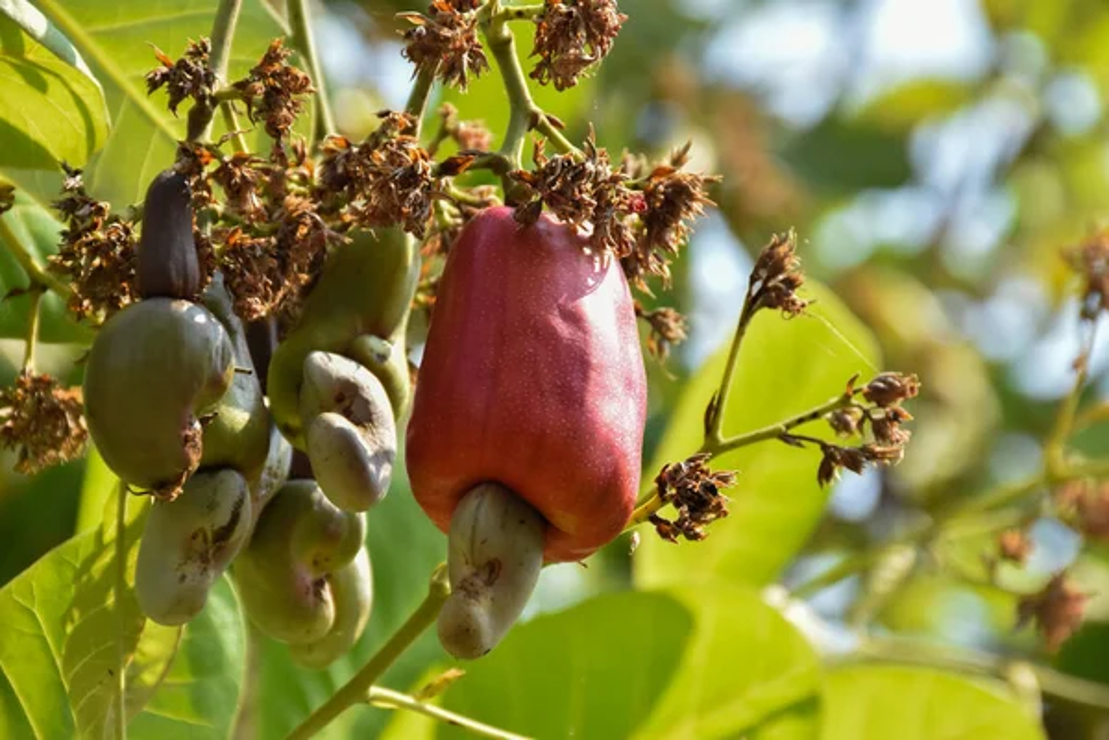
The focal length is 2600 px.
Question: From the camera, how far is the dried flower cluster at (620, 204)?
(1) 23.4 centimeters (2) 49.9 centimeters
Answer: 2

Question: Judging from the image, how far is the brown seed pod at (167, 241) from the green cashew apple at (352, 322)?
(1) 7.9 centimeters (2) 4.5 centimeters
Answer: 2

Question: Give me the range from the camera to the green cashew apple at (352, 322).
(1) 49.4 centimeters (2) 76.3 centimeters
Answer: 1

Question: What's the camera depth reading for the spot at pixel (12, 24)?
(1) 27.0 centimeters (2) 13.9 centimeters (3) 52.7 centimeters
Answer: 3

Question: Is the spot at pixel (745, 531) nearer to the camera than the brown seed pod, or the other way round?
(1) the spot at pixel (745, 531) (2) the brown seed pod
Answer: 2

